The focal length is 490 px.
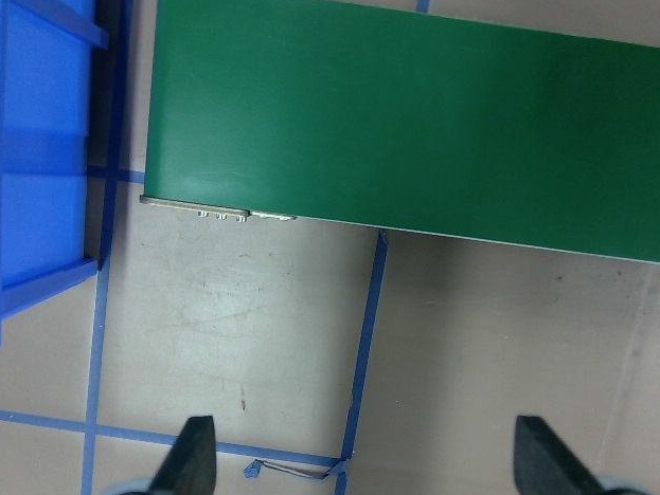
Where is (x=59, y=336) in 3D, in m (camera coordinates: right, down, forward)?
(-0.243, 0.081, 0.442)

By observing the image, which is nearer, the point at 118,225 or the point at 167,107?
the point at 167,107

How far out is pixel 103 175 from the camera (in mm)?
421

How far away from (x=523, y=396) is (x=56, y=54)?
473 mm

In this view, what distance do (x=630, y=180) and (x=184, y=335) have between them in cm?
38.2

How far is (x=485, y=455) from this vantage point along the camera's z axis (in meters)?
0.459

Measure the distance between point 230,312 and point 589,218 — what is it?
11.83 inches

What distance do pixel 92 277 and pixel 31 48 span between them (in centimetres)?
19.5

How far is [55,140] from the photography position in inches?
14.28

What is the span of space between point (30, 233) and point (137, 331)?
136mm

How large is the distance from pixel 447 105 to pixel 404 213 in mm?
81

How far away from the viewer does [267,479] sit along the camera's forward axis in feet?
1.516

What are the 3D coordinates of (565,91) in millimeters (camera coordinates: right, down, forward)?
(166, -110, 346)

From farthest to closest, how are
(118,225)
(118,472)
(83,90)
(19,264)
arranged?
(118,472) > (118,225) > (83,90) > (19,264)

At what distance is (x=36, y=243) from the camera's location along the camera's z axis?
13.86 inches

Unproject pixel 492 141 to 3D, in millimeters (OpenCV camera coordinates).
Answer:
(115, -76, 350)

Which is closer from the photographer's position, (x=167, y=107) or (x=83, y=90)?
(x=167, y=107)

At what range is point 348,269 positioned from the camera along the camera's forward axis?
0.433m

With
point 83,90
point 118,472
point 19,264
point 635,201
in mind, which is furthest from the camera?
point 118,472

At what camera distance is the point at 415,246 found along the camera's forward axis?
16.93 inches

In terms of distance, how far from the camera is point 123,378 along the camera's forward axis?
17.66 inches

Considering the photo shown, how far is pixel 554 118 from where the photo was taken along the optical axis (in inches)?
13.72

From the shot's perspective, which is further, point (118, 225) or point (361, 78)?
point (118, 225)
